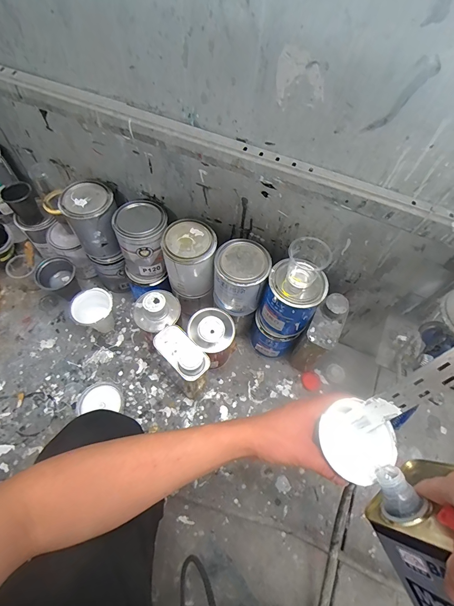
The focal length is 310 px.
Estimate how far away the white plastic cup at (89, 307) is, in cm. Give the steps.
Edges: (98, 287), (98, 331)
True size: about 10.7 cm
Apparent size = 331 - 287 = 44 px
Depth = focal length * true size / apparent size = 310 * 10.7 / 44 = 75.4 cm
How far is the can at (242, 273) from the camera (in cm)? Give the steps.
Edges: (242, 239), (242, 317)
True size: about 16.1 cm
Apparent size = 317 - 239 = 78 px
Depth = focal length * true size / apparent size = 310 * 16.1 / 78 = 64.0 cm
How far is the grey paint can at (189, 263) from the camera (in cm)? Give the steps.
Edges: (189, 219), (189, 298)
True size: about 17.0 cm
Apparent size = 298 - 219 = 79 px
Depth = focal length * true size / apparent size = 310 * 17.0 / 79 = 66.7 cm
